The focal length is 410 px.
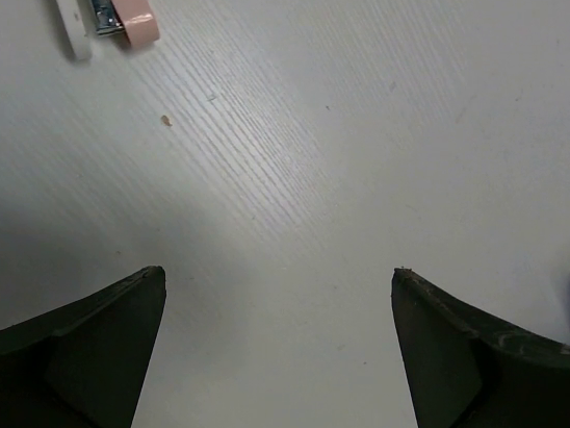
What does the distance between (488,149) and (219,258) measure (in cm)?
22.8

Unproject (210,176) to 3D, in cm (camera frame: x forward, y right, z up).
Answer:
(24.6, -4.4, 2.2)

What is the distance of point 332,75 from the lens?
26.4cm

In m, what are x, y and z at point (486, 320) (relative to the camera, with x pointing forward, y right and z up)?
(0.093, 0.047, -0.025)

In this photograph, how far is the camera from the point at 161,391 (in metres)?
0.256

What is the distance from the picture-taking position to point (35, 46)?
204 mm

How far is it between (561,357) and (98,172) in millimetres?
220

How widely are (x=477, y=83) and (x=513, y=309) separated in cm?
20.7

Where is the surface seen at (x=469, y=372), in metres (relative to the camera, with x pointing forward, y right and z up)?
(0.082, 0.038, -0.033)

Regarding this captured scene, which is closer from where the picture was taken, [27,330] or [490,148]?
[27,330]

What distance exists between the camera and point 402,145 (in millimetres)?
293

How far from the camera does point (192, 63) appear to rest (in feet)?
0.762

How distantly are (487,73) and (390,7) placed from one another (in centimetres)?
9.7

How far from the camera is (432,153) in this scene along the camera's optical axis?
0.997 ft

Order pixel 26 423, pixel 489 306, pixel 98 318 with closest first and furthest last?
1. pixel 26 423
2. pixel 98 318
3. pixel 489 306

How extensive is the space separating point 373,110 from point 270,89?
0.075 meters

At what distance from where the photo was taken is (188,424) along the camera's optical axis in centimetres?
26.7

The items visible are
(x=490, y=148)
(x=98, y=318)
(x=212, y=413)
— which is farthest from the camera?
(x=490, y=148)

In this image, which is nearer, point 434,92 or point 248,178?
point 248,178

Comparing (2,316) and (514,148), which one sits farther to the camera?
(514,148)

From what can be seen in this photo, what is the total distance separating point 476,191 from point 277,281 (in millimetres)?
180

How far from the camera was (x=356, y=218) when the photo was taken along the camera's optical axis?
289 millimetres

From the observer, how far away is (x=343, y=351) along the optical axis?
30.4 centimetres
